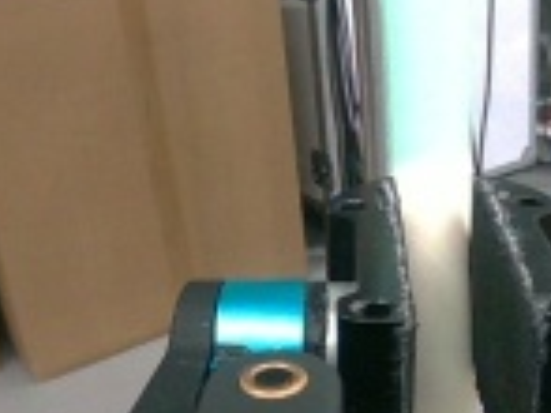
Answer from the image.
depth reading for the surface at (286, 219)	2.16m
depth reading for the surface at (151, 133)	1.90m
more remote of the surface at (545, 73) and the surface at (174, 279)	the surface at (545, 73)
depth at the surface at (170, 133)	1.92m
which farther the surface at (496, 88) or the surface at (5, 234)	the surface at (496, 88)
